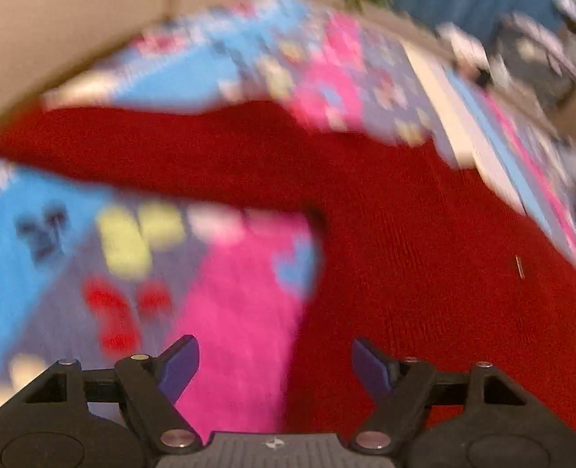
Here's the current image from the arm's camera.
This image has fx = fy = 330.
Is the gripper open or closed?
It looks open, with its two black fingers apart.
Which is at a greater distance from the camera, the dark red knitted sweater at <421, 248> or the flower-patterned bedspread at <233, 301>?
Farther: the dark red knitted sweater
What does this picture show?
A dark red garment lies spread out on a colourful flower-patterned cloth, with black gripper parts along the bottom edge.
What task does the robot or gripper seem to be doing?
It seems to be handling a piece of clothing, perhaps to fold or straighten it.
